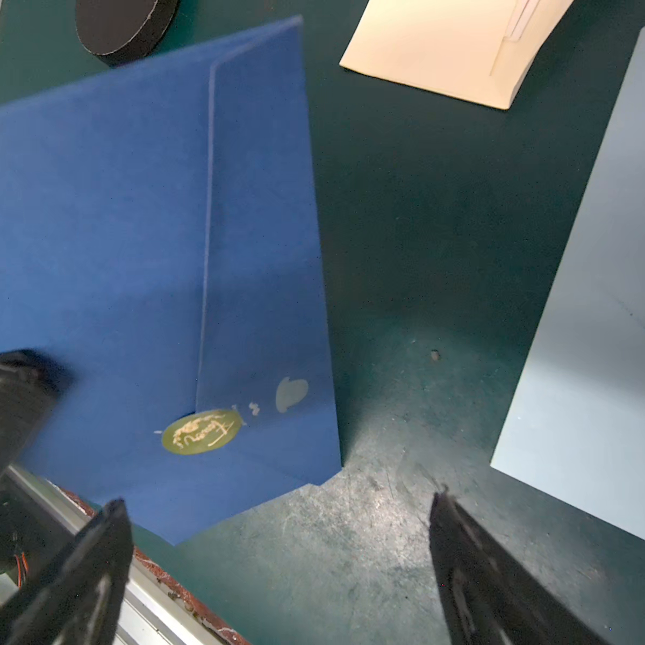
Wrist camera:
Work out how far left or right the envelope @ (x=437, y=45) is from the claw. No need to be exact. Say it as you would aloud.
Right four inches

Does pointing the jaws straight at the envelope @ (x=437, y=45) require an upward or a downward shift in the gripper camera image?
Up

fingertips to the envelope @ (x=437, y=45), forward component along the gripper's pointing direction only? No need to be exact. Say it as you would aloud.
Seven inches

